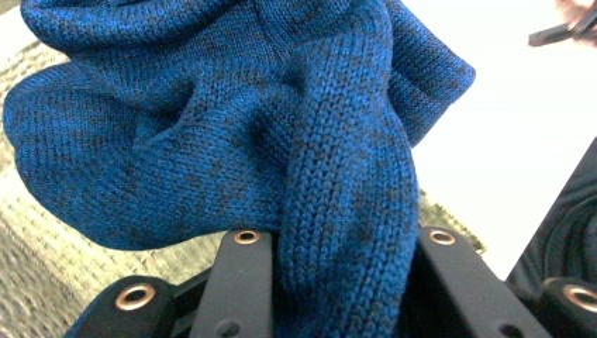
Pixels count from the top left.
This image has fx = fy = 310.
<question>How distant is the surface at (245, 97) from the blue knit at (282, 127)? Answer in centimetres. Tell me briefly.</question>
<answer>That's roughly 1.4 centimetres.</answer>
<question>How distant is the surface at (280, 242) from the surface at (133, 165)? Answer in centimetres. Tell me briefly.</question>
<answer>That's roughly 5.0 centimetres.</answer>
<question>How distant is the surface at (470, 161) from the surface at (376, 159)? Answer in centimetres. Tell me briefly.</question>
<answer>That's roughly 32.8 centimetres.</answer>
<question>How distant is the surface at (361, 162) from the surface at (455, 273)? Answer in centimetres. Tell me briefly.</question>
<answer>That's roughly 3.1 centimetres.</answer>
<question>Which would the camera see as farther away: the surface at (470, 161) or the blue knit at (282, 127)? Tell me briefly.</question>
<answer>Probably the surface at (470, 161).</answer>
<question>Does the surface at (133, 165) appear closer to the camera than the surface at (455, 273) in this picture? Yes or no?</question>
<answer>no</answer>
<question>i need the depth for the surface at (280, 242)
Answer in centimetres. Tell me briefly.</question>
<answer>It's roughly 7.5 centimetres from the lens.</answer>
<question>Report the depth value at the surface at (376, 159). Answer in centimetres. Tell me briefly.</question>
<answer>7.7 centimetres from the camera.</answer>
